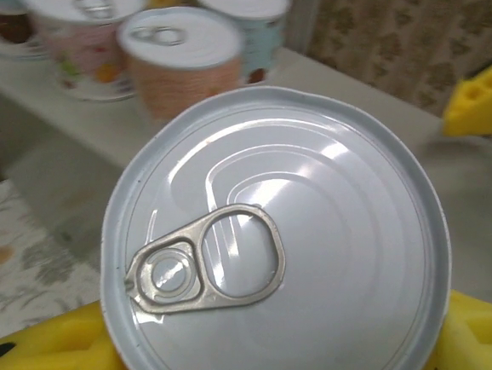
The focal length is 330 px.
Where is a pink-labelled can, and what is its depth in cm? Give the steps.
Location: (184, 49)
Edge pixels: (131, 74), (242, 39)
Apparent size = sqrt((242 - 131)^2 + (74 - 39)^2) = 116 px
True size ≈ 7.3 cm
Depth = focal length * true size / apparent size = 330 * 7.3 / 116 = 20.8 cm
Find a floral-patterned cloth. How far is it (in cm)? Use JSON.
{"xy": [46, 282], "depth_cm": 48.7}
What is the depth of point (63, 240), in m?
0.49
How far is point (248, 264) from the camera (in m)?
0.07
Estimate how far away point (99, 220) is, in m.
0.32
